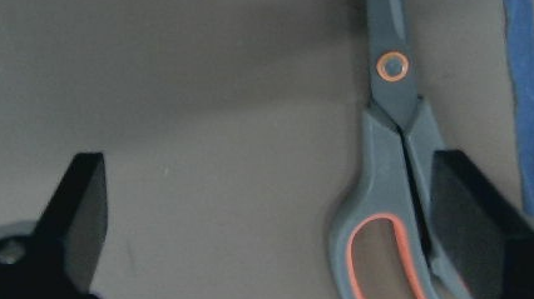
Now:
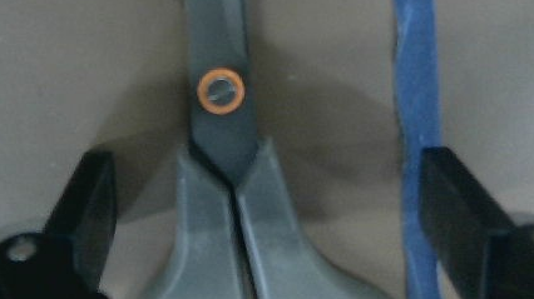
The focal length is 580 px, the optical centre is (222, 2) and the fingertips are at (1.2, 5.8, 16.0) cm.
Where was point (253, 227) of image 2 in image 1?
[418, 156]
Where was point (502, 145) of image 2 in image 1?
out of view
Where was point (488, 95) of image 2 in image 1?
out of view
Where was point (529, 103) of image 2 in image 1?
out of view
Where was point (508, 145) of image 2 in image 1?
out of view
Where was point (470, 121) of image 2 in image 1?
out of view
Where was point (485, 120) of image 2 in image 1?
out of view
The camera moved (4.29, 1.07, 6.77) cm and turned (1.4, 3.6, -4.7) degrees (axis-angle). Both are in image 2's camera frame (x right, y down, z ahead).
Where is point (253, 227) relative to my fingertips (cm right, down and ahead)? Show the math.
Match in image 1: (418, 156)
Lens distortion: small
With the camera's turn undone = (418, 156) rotated by (-1.4, -3.6, 4.7) degrees = (366, 182)
Shift in x = 366 − 253 = 113 px
Pixels from centre = 366 − 222 = 144 px
Depth = (focal length × move right − pixels from centre × move ahead) ÷ shift = (580 × 4.29 − 144 × 6.77) ÷ 113 = (2488.2 − 974.88) ÷ 113 = 1513.32 ÷ 113 = 13.4 cm
Right of the camera = (x − centre x) × depth ÷ focal length = (253 − 222) × 13.4 ÷ 580 = 0.7 cm
Down from the camera = (y − centre y) × depth ÷ focal length = (227 − 2) × 13.4 ÷ 580 = 5.2 cm
Offset = (right, down, depth) − fingertips = (0.7, 5.2, 13.4) − (1.2, 5.8, 16.0) = (-0.5, -0.6, -2.6) cm
Between the fingers? yes
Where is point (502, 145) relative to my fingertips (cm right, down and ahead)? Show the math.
Match in image 1: out of view, so can't triangulate
Depth ≈ 14.3 cm
Right of the camera = (x − centre x) × depth ÷ focal length = (502 − 222) × 14.3 ÷ 580 = 6.9 cm
Down from the camera = (y − centre y) × depth ÷ focal length = (145 − 2) × 14.3 ÷ 580 = 3.5 cm
Offset = (right, down, depth) − fingertips = (6.9, 3.5, 14.3) − (1.2, 5.8, 16.0) = (5.7, -2.3, -1.7) cm
Between the fingers? no
